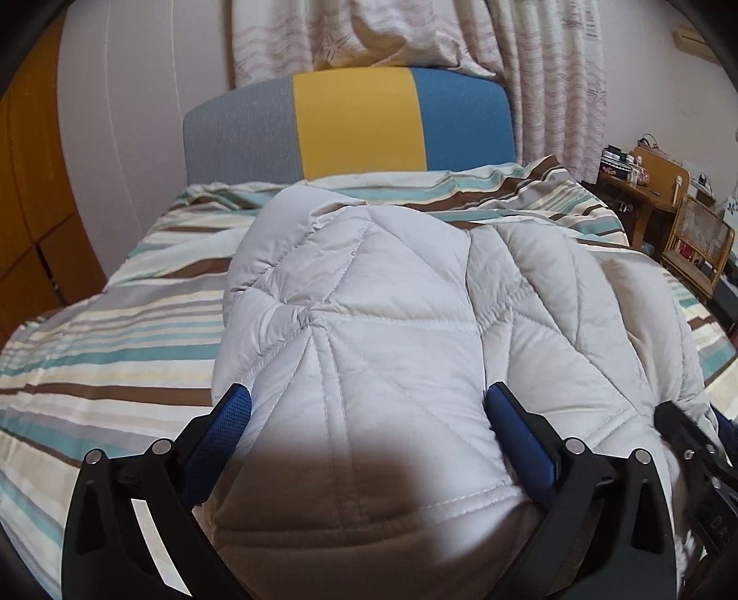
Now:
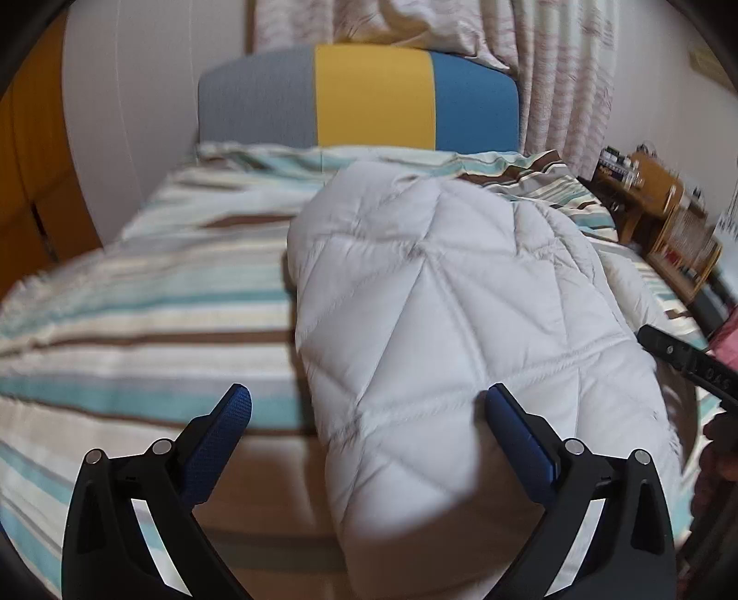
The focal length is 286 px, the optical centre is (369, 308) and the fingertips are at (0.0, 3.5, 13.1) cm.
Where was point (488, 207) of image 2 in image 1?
[434, 241]
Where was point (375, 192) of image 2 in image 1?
[288, 232]
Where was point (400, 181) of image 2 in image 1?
[320, 214]
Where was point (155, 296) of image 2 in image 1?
[120, 346]
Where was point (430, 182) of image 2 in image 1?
[356, 213]
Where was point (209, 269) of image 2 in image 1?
[167, 320]
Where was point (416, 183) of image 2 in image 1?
[338, 216]
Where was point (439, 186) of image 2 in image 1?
[368, 217]
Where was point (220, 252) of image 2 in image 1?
[180, 302]
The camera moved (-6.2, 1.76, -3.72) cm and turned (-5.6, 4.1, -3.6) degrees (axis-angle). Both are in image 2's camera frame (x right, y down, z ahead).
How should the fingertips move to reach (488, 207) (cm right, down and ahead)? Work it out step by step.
Same point in image 1: (434, 241)
Lens distortion: too large to triangulate
Depth by eye ≈ 19.0 cm
Right of the camera ≈ 8.8 cm
Down from the camera ≈ -7.5 cm
From the fingertips = (right, down, depth) − fingertips = (8.8, -7.5, 19.0) − (0.0, 3.5, 13.1) = (8.8, -11.0, 5.9) cm
Between the fingers? no
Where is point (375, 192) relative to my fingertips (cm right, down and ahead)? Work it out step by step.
Same point in image 1: (288, 232)
Lens distortion: small
Without the rotation = (288, 232) rotated by (5.6, -4.1, 3.6) degrees = (268, 193)
Disparity in x = 268 − 375 = -107 px
Pixels from centre = 268 − 369 = -101 px
Depth = (focal length × move right − pixels from centre × move ahead) / disparity = (286 × (-6.2) − (-101) × (-3.72)) / (-107) = (-1773.2 − 375.72) / (-107) = -2148.92 / (-107) = 20.1 cm
Right of the camera ≈ 0.4 cm
Down from the camera ≈ -8.6 cm
From the fingertips = (right, down, depth) − fingertips = (0.4, -8.6, 20.1) − (0.0, 3.5, 13.1) = (0.4, -12.1, 7.0) cm
Between the fingers? no
